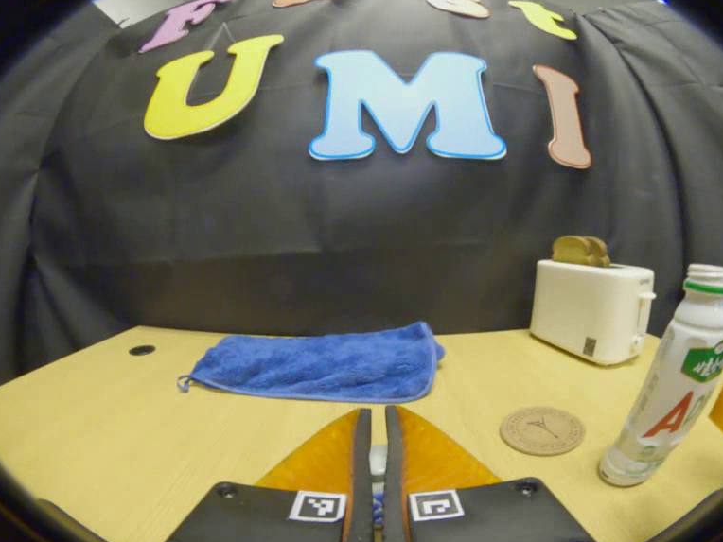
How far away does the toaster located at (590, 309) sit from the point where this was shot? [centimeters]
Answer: Roughly 39.3 cm from the viewpoint.
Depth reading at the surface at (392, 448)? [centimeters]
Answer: I'd estimate 9.3 cm.
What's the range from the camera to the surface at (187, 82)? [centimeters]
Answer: I'd estimate 50.9 cm.
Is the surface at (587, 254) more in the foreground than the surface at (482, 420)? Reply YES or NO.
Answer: NO
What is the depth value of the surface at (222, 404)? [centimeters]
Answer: 33.2 cm or so.
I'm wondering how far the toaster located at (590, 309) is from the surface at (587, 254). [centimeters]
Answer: Roughly 11.1 cm.
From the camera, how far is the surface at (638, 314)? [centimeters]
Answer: Its depth is about 33.1 cm.
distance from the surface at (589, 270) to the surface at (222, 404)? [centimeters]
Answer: I'd say 59.1 cm.
